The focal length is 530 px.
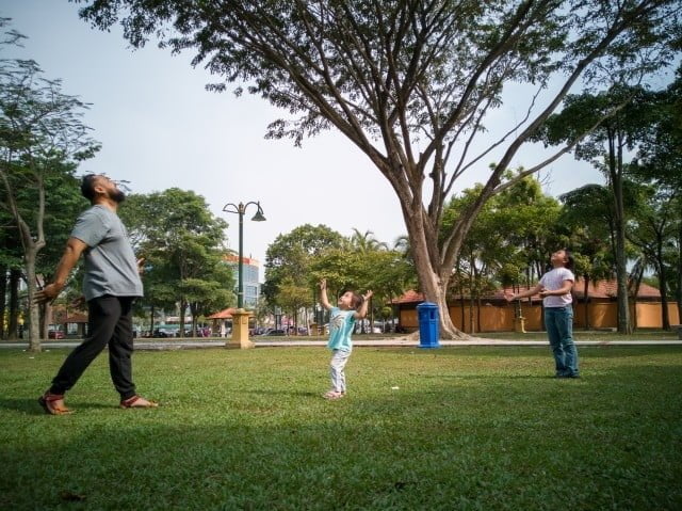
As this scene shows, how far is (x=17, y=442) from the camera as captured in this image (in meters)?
3.41

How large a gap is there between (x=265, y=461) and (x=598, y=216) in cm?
2884

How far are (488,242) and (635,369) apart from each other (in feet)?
88.4

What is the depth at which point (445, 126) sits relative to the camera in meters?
17.0

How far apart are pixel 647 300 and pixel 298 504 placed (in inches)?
2031

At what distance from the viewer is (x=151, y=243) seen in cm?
4659

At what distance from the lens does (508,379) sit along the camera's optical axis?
269 inches

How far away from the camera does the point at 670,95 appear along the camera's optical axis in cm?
2062

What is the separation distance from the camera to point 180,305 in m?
49.3

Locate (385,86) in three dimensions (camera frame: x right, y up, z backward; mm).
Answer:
(1362, 5184, -16453)

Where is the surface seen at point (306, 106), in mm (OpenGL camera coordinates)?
(-1232, 5308, -19016)

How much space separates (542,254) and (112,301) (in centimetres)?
3811

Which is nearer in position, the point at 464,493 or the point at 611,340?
the point at 464,493

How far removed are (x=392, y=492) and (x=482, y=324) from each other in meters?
44.9

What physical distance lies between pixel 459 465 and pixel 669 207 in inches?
1376

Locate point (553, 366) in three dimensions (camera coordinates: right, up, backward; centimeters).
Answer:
(341, -178, -857)

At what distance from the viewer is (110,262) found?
4.63 m

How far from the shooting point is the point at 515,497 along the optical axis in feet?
7.95

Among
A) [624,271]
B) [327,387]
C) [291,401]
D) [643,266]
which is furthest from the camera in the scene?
[643,266]

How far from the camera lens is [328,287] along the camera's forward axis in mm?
45125

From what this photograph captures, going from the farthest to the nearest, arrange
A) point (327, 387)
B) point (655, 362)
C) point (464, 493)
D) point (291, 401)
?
point (655, 362)
point (327, 387)
point (291, 401)
point (464, 493)

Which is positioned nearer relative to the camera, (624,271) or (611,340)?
(611,340)

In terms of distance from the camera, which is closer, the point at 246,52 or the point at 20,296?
the point at 246,52
